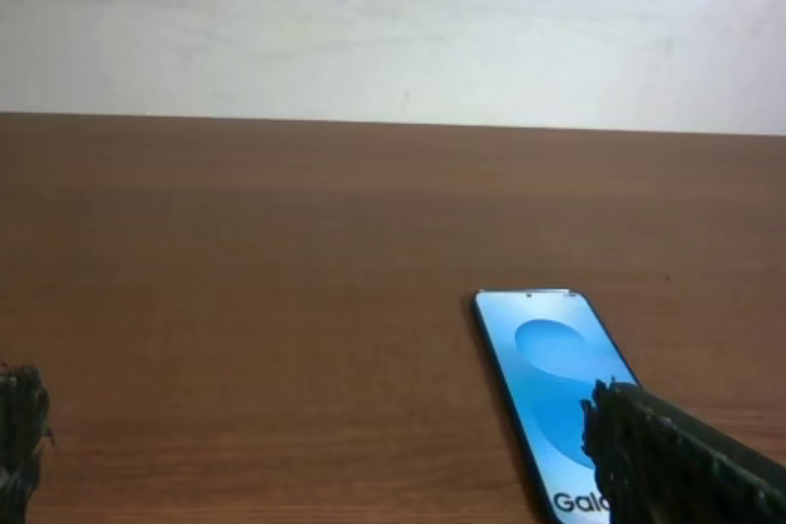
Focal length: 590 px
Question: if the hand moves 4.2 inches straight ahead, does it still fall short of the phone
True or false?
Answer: true

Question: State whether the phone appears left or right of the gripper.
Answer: right

